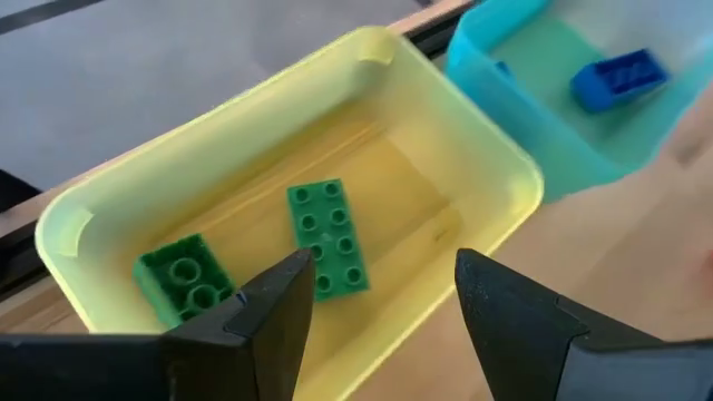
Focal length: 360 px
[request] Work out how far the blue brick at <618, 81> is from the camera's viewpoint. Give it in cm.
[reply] Approximately 26 centimetres.
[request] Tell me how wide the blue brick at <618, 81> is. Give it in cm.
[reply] That'd be about 3 centimetres.
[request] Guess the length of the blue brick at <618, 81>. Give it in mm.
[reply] 66 millimetres or so.
